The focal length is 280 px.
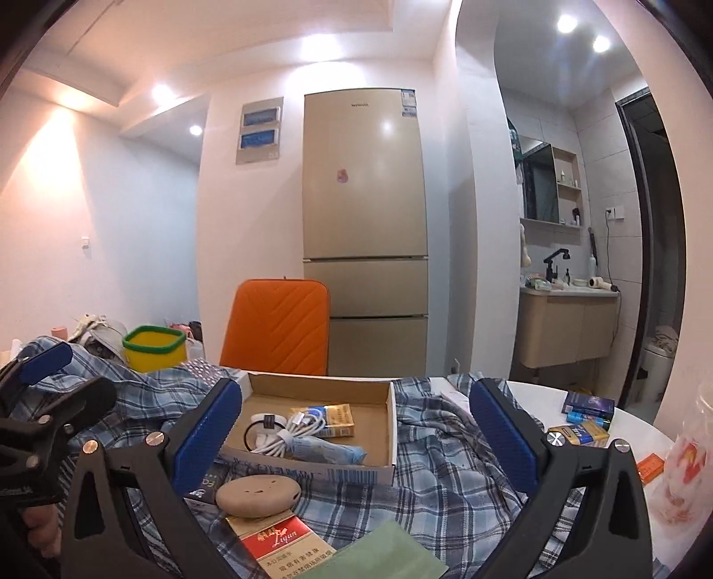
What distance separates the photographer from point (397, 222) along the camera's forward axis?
1.088 m

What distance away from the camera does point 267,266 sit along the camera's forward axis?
1.668 metres

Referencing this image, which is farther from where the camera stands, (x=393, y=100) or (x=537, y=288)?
(x=537, y=288)

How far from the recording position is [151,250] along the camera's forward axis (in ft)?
8.060

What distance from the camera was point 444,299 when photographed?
1.650 meters

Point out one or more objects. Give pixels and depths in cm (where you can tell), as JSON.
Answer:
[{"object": "red-and-white carton", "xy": [279, 540]}, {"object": "plaid shirt", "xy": [445, 467], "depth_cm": 24.8}, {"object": "yellow carton", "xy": [338, 419], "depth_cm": 33.9}, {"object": "pale blue wipes pack", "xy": [325, 448], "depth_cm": 26.0}, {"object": "round tan disc", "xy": [258, 487], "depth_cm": 19.8}, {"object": "coiled white cable", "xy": [290, 430]}]

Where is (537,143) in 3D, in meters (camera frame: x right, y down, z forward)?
(1.274, -1.108, 1.375)

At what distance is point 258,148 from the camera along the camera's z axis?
5.084 feet

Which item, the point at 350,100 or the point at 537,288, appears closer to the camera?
the point at 350,100

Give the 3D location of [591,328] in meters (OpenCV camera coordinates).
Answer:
(1.373, 0.167, 1.155)

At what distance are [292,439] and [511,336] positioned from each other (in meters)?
1.251

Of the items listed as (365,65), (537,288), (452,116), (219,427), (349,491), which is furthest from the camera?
(365,65)

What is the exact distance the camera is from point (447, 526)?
17.3cm

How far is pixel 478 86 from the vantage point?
1013 mm

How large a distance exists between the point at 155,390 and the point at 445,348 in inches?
64.36

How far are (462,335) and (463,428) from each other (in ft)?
3.813

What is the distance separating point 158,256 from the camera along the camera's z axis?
2.574 meters

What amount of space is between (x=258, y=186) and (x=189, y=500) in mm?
1764
